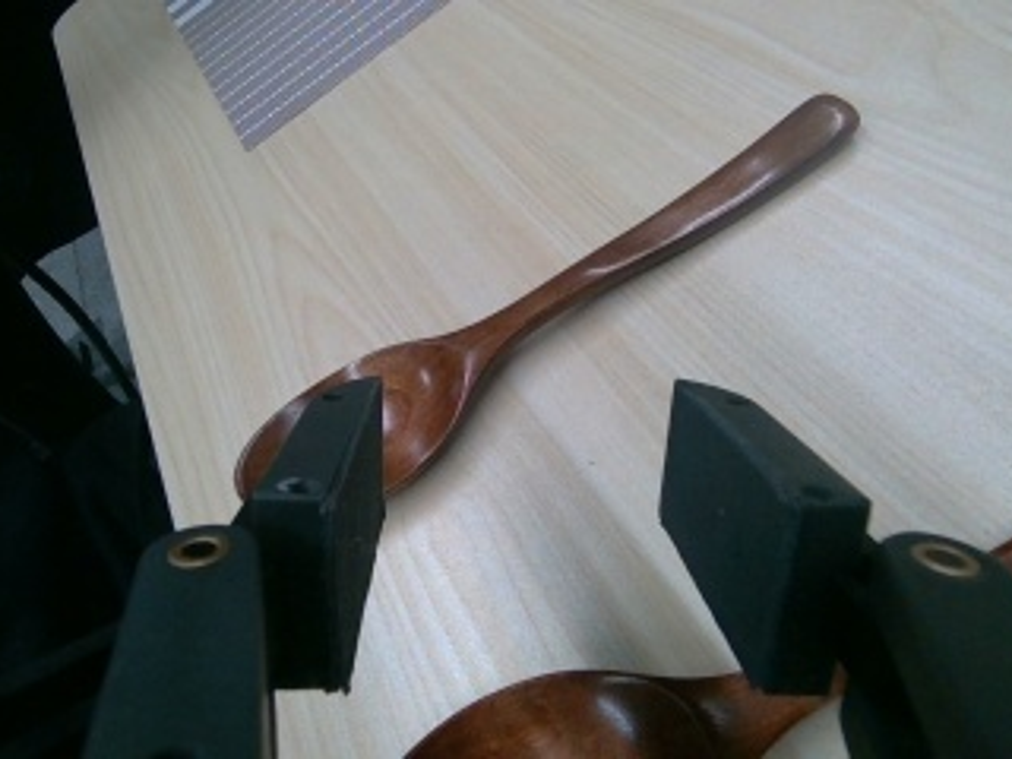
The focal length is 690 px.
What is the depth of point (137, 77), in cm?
37.3
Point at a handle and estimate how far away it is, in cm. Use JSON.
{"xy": [792, 150], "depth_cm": 17.3}
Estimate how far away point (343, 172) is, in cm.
25.5
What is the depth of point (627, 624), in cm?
14.1
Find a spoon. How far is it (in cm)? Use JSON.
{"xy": [431, 371], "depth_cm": 17.7}
